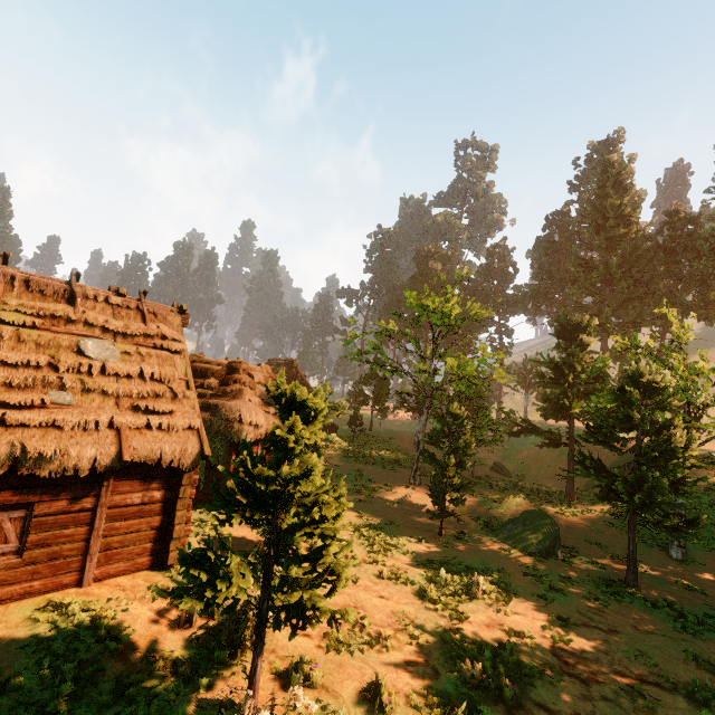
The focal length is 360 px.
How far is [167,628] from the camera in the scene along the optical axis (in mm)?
8312

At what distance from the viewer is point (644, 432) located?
15.0m

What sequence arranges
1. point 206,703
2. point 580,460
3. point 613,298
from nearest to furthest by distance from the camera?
1. point 206,703
2. point 580,460
3. point 613,298

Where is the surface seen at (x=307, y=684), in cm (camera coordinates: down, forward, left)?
(677, 741, 103)

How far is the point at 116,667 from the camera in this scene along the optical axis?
23.3 feet

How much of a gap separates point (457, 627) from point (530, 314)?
164ft

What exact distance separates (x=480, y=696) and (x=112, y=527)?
972 centimetres

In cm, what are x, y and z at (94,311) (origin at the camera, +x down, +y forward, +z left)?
(-149, 1150, 846)

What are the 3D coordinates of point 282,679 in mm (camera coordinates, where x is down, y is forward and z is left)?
(6744, 7480, 1578)

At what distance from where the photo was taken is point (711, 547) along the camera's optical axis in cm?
1816

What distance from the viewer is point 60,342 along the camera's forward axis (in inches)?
391

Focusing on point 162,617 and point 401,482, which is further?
point 401,482

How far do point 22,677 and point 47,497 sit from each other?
3.43 meters

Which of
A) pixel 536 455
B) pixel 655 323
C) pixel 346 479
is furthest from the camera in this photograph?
pixel 655 323

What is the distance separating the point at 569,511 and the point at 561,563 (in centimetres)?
713

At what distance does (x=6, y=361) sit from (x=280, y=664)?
9.72 m

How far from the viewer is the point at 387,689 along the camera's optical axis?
7.62 metres

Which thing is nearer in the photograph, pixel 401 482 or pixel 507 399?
pixel 401 482

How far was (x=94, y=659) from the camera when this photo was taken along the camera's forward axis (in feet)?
23.1

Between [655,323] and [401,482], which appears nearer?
[401,482]

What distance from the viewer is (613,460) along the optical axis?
28.8 metres

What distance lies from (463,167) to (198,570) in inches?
3422

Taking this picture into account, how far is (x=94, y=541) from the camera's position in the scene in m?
9.07
